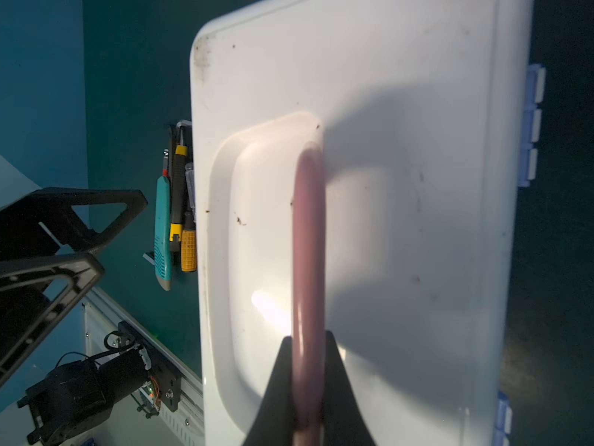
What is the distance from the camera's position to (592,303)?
150 mm

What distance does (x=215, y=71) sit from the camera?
123 millimetres

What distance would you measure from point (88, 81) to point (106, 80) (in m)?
0.09

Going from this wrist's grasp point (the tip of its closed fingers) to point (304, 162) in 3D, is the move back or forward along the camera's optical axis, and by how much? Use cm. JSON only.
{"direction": "back", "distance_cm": 3.2}

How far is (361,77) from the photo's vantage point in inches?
3.45

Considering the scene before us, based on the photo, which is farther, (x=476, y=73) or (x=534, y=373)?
(x=534, y=373)

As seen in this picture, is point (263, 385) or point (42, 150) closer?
point (263, 385)

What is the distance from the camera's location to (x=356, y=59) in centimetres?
8.7

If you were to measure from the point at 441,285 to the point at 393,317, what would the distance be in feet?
0.07

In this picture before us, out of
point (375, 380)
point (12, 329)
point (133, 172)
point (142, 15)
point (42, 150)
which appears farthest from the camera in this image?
point (42, 150)

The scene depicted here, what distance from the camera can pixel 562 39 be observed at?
14.2 cm

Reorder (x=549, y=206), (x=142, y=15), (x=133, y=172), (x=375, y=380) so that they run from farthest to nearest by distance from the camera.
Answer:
(x=133, y=172) > (x=142, y=15) > (x=549, y=206) > (x=375, y=380)

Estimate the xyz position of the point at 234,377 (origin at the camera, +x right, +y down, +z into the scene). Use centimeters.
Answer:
(-3.7, 8.4, 15.0)

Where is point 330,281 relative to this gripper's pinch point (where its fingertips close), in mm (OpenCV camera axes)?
(14, -24, 7)

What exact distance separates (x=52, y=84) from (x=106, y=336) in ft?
1.57

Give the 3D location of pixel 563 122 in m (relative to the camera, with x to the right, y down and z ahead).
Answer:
(0.161, -0.057, 0.147)

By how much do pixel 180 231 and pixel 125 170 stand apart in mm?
203

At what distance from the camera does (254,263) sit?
0.432 ft

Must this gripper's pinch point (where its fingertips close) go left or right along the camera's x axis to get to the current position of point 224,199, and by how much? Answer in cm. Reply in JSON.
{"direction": "left", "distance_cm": 3.9}

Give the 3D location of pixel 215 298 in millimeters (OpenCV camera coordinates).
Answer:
(-47, 40, 145)

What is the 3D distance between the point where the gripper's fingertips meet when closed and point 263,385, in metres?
0.06

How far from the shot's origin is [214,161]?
130mm

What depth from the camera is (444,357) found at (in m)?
0.09

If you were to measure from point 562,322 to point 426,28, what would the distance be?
0.19 metres

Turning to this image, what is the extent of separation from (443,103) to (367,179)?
3.1 centimetres

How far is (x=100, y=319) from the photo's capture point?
1.878ft

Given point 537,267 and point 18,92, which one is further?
point 18,92
